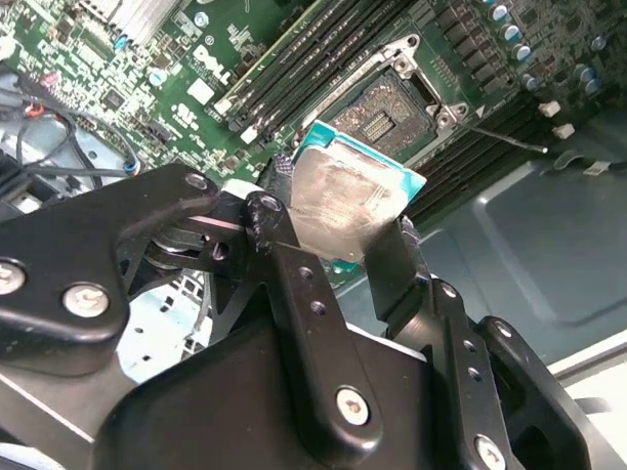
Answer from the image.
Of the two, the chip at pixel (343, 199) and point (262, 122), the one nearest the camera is the chip at pixel (343, 199).
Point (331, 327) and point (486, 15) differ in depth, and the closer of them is point (331, 327).
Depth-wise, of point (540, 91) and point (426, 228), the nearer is point (540, 91).
